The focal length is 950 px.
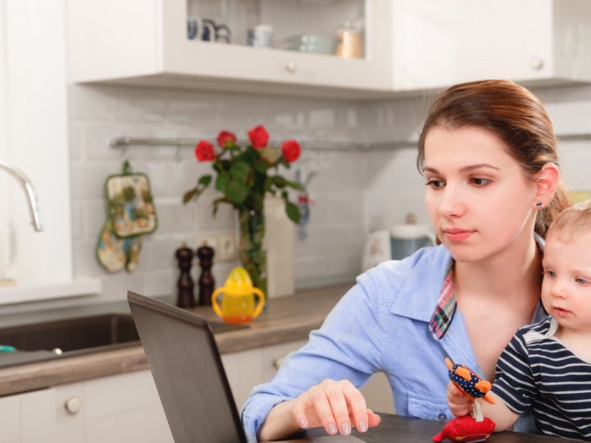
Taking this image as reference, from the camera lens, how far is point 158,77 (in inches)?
109

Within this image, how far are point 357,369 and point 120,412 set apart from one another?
804 millimetres

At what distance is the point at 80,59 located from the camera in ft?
9.44

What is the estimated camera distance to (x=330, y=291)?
11.2ft

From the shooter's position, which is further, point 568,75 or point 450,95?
point 568,75

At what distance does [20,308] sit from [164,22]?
0.93m

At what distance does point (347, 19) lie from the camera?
3246 mm

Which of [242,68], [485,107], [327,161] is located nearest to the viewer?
[485,107]

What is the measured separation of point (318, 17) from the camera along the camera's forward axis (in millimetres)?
3155

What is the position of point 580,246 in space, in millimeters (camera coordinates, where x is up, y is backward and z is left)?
(-40, -1522, -461)

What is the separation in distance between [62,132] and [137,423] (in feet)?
3.27

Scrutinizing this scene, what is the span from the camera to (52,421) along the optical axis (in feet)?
7.00

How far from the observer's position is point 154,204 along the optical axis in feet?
10.2

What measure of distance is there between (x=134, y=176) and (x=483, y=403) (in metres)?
1.75

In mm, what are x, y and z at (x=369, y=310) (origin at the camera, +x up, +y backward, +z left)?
(-163, -1731, -135)

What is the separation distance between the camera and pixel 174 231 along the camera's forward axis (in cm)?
318

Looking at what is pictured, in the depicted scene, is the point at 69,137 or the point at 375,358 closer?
the point at 375,358

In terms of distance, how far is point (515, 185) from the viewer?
158 cm

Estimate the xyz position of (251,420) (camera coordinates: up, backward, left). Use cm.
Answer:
(-33, -156, 7)

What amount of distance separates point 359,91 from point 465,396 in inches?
80.1

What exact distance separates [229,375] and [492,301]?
977 millimetres

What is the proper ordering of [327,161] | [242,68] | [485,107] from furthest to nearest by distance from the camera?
[327,161], [242,68], [485,107]

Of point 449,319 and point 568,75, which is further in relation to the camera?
point 568,75
